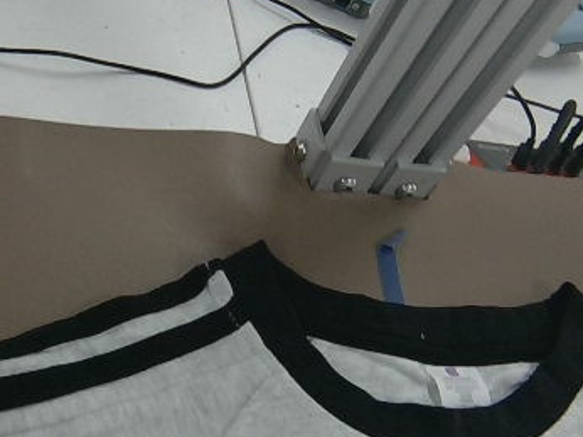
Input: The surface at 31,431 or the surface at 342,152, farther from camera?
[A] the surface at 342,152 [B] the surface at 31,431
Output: [A] the surface at 342,152
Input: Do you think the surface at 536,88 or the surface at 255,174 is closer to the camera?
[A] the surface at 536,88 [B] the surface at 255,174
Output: [B] the surface at 255,174
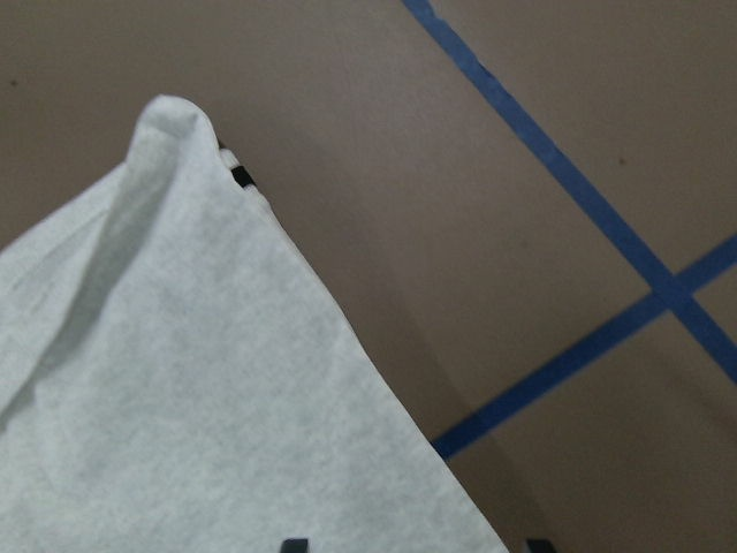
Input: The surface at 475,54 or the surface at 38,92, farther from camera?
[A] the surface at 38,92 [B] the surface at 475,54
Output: [A] the surface at 38,92
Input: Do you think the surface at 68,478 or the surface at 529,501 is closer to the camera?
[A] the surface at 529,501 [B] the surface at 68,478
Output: [A] the surface at 529,501
